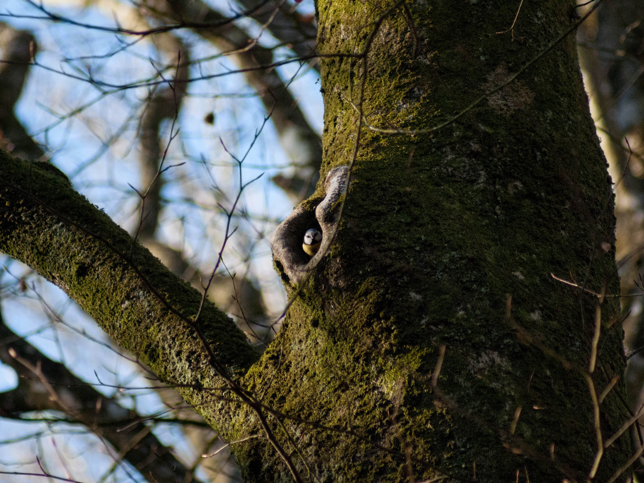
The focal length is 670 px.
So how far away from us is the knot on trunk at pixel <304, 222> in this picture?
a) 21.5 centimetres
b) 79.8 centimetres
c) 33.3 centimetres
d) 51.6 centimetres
b
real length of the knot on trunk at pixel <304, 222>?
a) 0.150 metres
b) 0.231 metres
a
